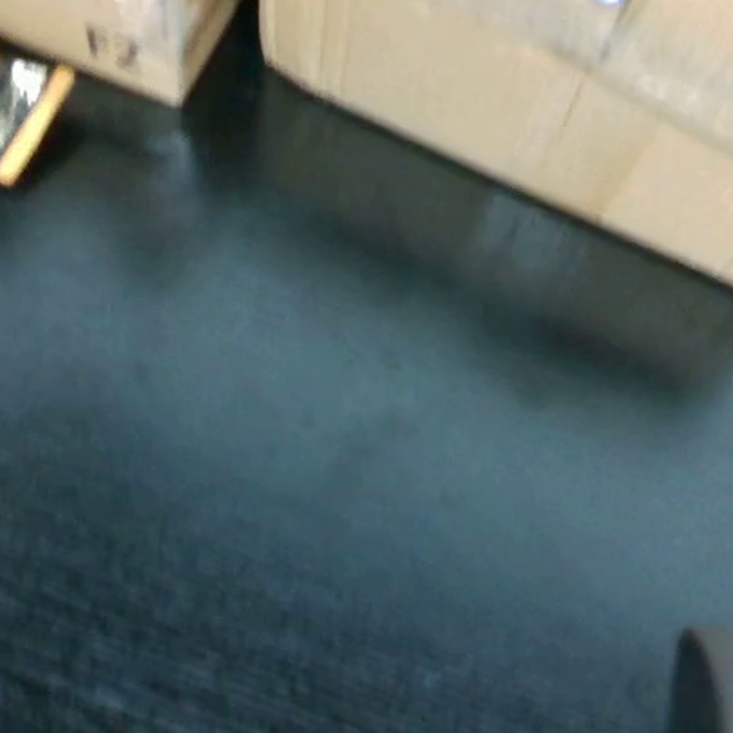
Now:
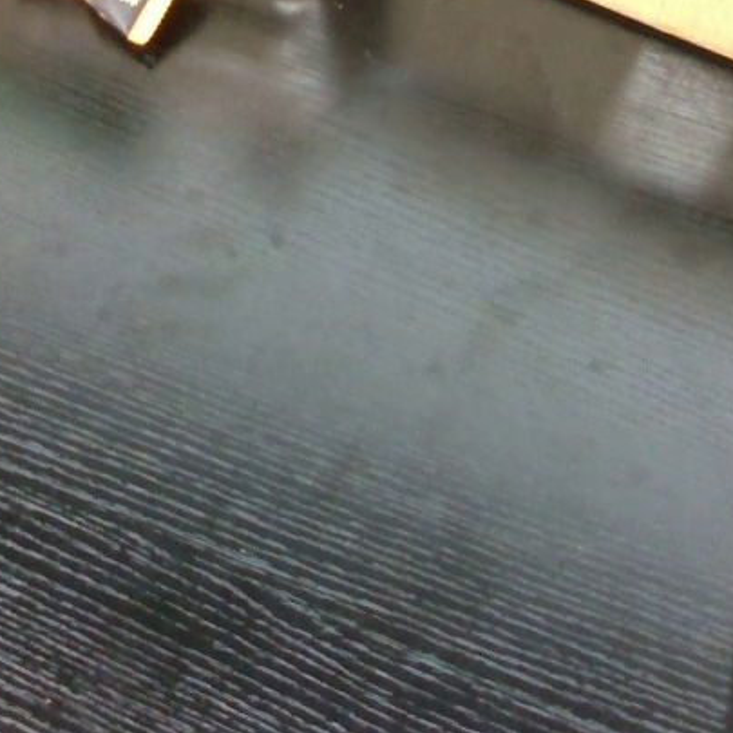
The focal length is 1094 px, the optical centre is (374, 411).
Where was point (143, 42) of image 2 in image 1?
[8, 182]
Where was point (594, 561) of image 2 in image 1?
[439, 696]
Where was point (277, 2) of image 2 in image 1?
[146, 144]
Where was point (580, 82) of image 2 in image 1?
[434, 228]
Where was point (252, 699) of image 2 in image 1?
out of view
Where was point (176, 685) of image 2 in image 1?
out of view
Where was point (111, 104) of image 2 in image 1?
out of view
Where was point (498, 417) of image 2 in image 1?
[352, 553]
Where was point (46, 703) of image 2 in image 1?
out of view
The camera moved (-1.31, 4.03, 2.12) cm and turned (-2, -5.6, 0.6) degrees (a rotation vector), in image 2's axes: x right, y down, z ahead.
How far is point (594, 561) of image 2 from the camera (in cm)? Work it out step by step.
Same point in image 1: (439, 696)
Lens distortion: small
Corrected for the turn = (439, 696) rotated by (2, 5.6, -0.6) degrees = (549, 657)
Disparity in y = 657 - 561 = 96 px
Pixels from centre = 657 - 411 = 246 px
Depth = (focal length · move down - pixels from centre · move ahead) / disparity = (1094 · 4.03 - 246 · 2.12) / 96 = (4408.82 - 521.52) / 96 = 3887.3 / 96 = 40.5 cm
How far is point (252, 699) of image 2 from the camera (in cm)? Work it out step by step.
Same point in image 1: out of view, so can't triangulate
Estimated depth ≈ 39.1 cm
